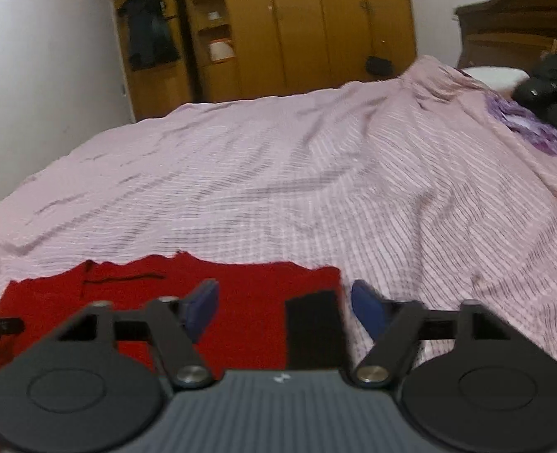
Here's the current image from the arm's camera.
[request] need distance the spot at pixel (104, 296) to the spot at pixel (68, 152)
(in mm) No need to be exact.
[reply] 2701 millimeters
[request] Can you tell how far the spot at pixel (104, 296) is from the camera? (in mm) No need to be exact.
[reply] 308 millimeters
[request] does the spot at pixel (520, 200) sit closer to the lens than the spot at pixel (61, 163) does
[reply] Yes
